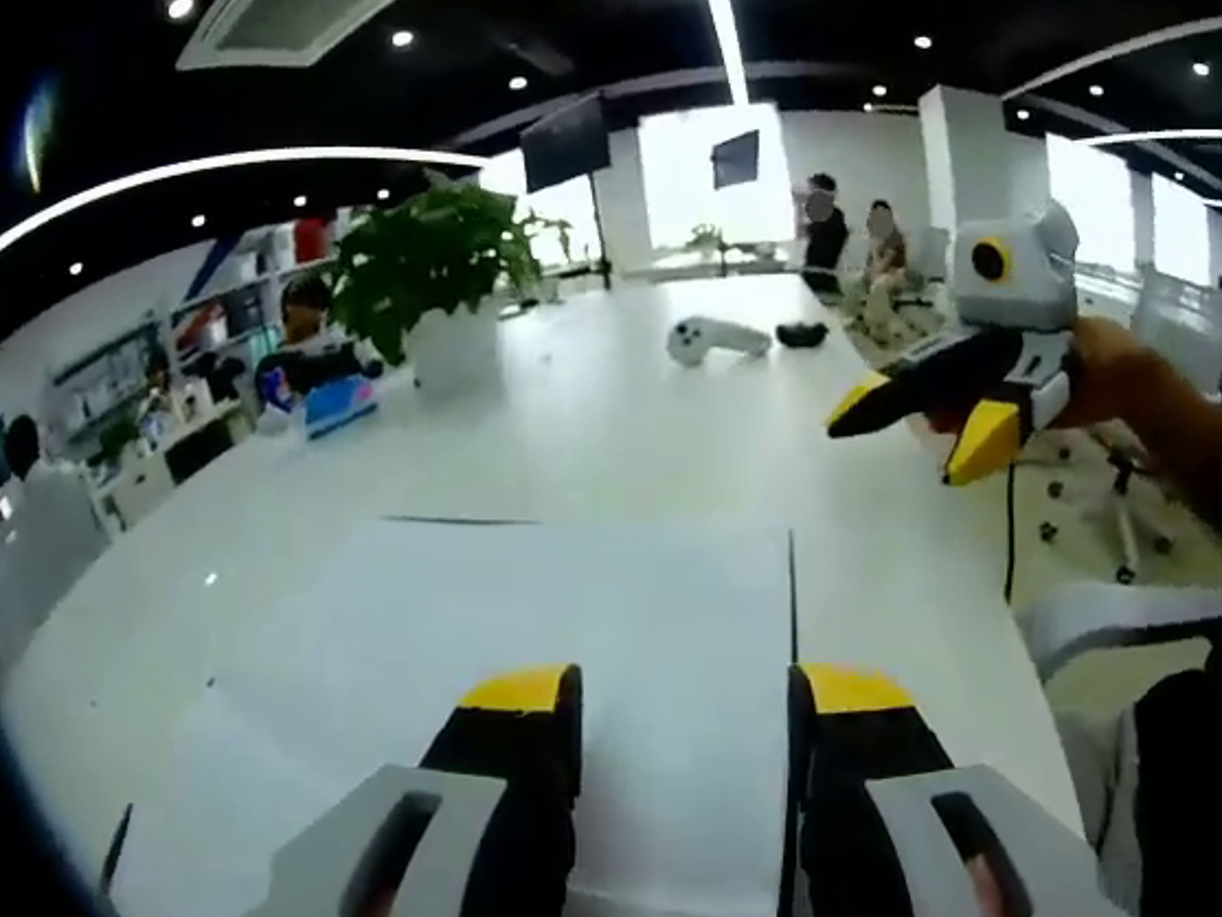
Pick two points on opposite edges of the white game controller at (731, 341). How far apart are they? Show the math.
Real size ~ 13.1 cm
Edge pixels: (668, 341), (771, 341)
Apparent size = 771 - 668 = 103 px
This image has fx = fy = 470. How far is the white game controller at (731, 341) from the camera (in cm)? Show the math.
Distance from the camera = focal length * real size / apparent size = 470 * 13.1 / 103 = 59.8 cm
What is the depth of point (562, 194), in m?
4.04
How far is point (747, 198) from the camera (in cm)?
438.5
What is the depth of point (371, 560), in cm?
25.3
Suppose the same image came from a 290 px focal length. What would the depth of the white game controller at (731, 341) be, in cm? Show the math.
Distance from the camera = focal length * real size / apparent size = 290 * 13.1 / 103 = 36.9 cm
